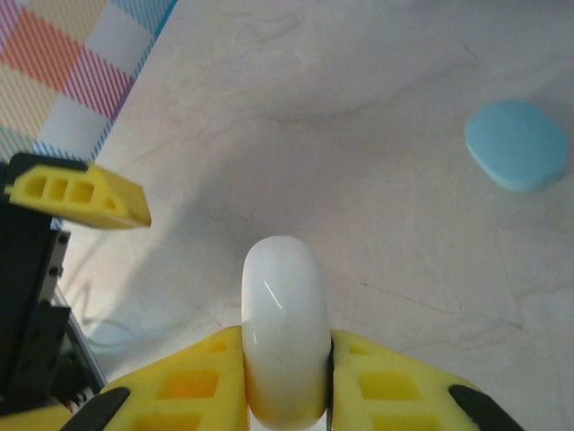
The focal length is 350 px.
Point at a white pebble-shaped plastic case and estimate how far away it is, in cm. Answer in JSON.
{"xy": [282, 296], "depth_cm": 7.6}
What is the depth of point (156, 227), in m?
0.435
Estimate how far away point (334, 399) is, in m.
0.062
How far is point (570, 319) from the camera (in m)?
0.186
